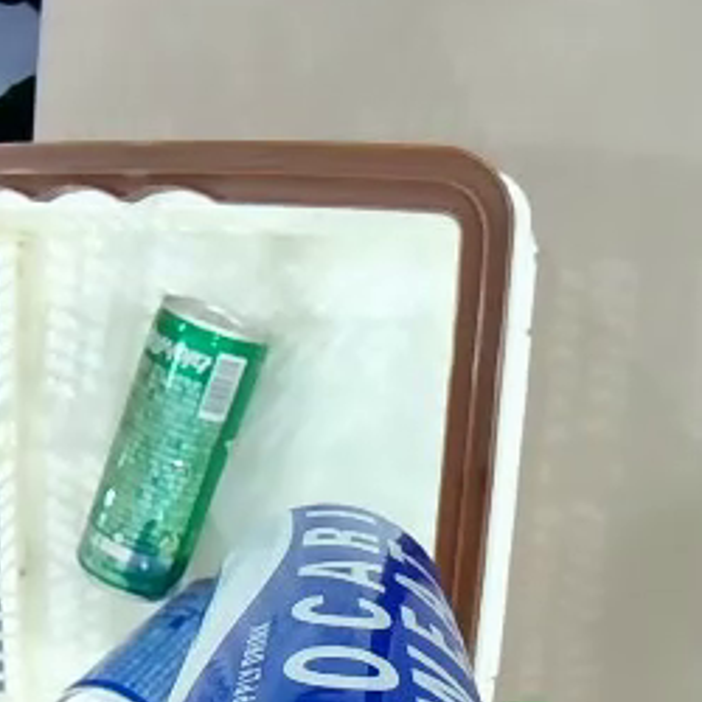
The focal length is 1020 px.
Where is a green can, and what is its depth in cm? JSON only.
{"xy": [200, 358], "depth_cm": 41.9}
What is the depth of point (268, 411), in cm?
46.8
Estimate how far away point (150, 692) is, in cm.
37.6
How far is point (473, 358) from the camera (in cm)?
24.1
